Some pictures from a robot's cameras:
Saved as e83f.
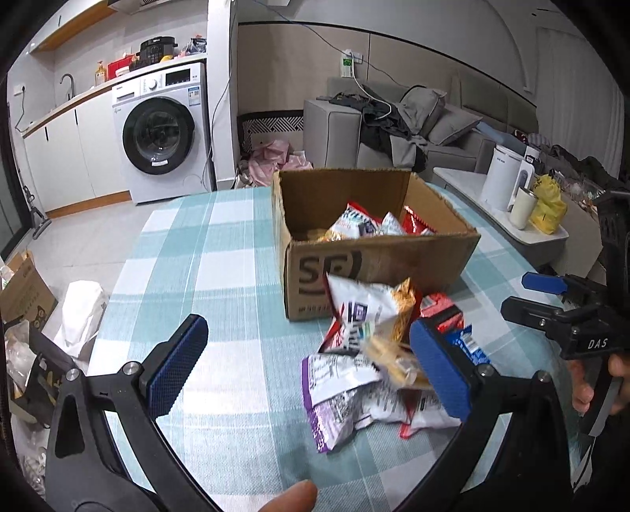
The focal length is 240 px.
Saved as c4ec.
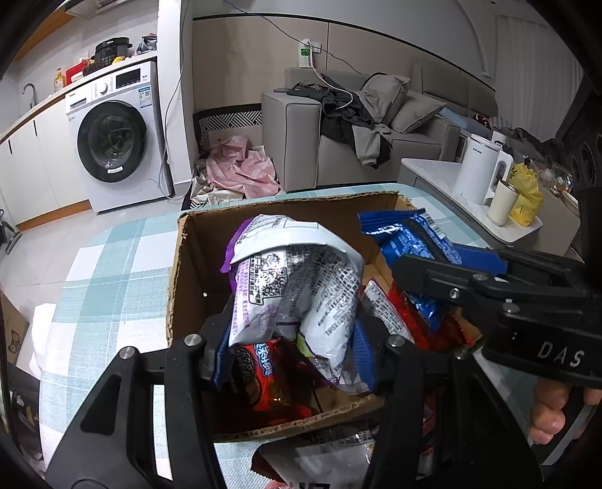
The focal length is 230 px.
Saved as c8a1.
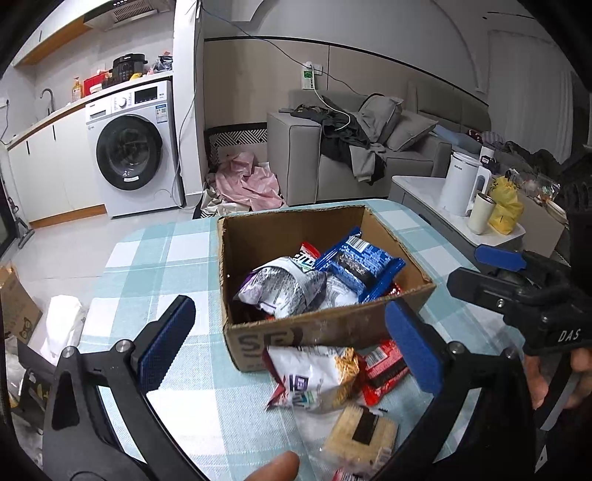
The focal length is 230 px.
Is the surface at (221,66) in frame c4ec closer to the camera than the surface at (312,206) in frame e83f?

no

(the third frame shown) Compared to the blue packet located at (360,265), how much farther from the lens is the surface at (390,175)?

133.9cm

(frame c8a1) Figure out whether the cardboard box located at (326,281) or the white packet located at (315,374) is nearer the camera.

the white packet

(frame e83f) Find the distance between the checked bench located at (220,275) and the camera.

35.5cm

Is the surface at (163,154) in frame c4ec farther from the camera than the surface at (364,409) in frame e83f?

yes

